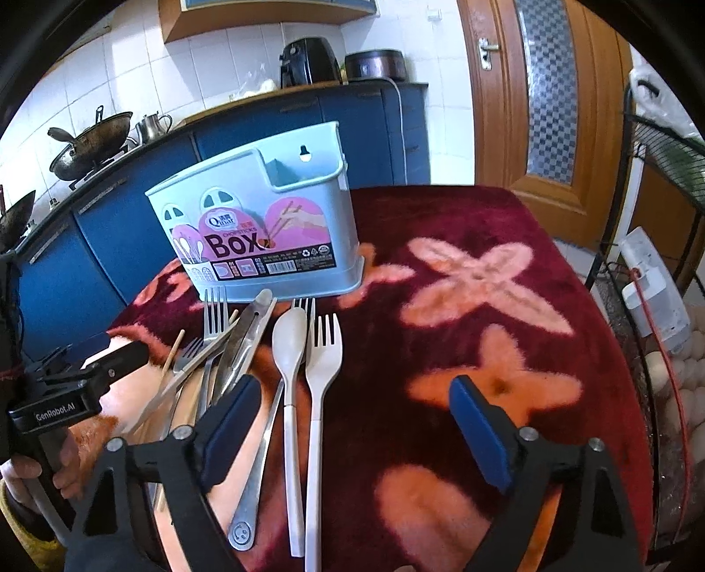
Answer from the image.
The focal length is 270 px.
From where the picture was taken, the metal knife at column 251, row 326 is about 20.7 centimetres away.
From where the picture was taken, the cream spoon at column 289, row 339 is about 17.8 centimetres away.
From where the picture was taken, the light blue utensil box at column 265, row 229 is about 20.2 centimetres away.
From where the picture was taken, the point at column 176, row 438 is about 6.2 centimetres away.
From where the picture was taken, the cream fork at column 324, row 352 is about 18.0 centimetres away.
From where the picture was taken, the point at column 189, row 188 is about 17.9 centimetres away.
